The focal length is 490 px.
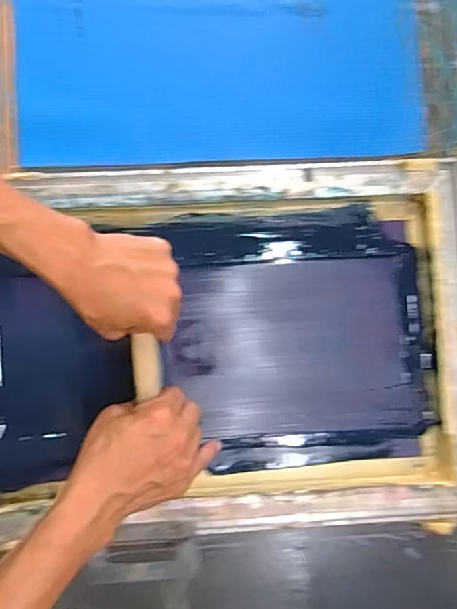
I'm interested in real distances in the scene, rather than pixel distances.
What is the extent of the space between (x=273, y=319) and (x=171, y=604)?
32.9cm

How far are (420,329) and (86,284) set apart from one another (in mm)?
376

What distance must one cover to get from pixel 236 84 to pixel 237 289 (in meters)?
0.238

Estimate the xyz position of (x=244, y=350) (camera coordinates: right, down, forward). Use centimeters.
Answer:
(1.8, 5.2, 55.8)

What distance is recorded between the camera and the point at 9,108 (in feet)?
1.806

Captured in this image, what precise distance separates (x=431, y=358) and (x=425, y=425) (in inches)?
2.93

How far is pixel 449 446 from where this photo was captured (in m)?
0.534

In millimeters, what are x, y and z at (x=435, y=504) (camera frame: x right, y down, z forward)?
(218, 212, 530)

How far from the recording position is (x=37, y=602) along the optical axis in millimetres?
335

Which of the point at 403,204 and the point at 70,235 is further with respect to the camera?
the point at 403,204

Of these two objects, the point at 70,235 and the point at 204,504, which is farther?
the point at 204,504

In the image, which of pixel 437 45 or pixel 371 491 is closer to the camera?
pixel 371 491

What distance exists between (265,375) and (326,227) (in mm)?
183

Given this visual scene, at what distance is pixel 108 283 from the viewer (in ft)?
1.298

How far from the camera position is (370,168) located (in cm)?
55.4

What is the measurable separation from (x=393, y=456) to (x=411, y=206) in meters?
0.284

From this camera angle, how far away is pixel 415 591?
1.801 ft

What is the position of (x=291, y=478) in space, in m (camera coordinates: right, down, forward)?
(0.069, 0.192, 0.547)

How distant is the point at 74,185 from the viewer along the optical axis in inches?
20.74

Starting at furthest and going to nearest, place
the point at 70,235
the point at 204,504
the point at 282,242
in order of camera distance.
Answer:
1. the point at 282,242
2. the point at 204,504
3. the point at 70,235

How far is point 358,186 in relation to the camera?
1.806ft

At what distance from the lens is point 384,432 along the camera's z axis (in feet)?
1.836

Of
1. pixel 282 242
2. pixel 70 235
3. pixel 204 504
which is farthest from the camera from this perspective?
pixel 282 242
